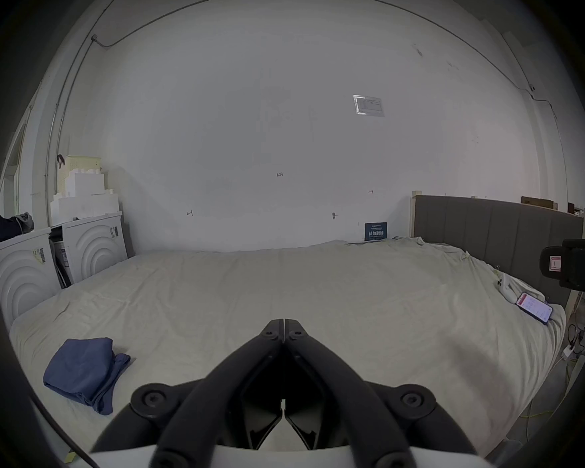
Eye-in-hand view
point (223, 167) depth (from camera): 1136 mm
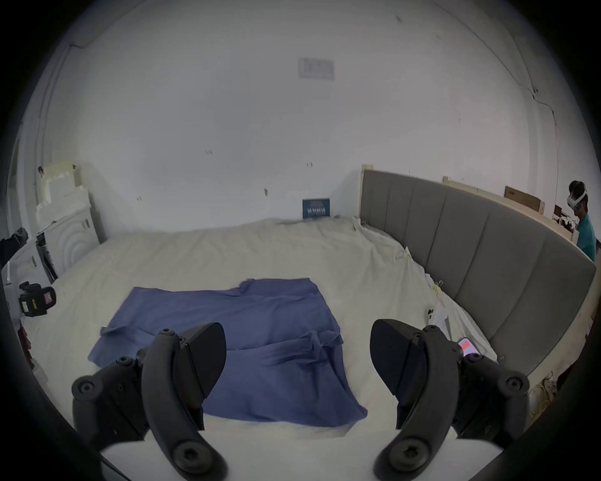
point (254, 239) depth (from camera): 815 mm
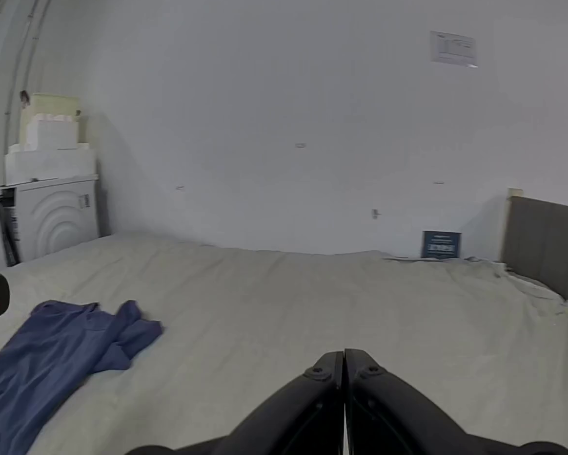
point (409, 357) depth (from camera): 449 mm
